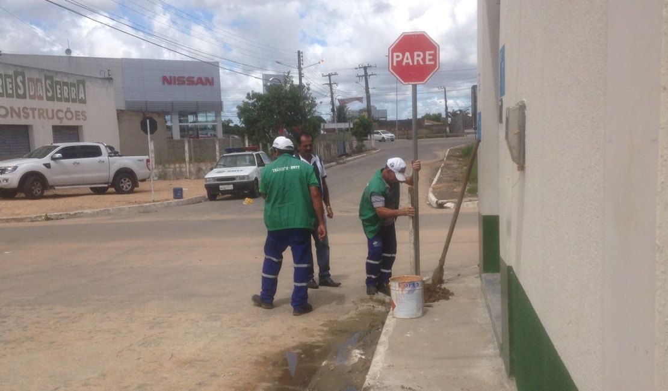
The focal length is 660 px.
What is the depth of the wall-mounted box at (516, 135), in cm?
362.3
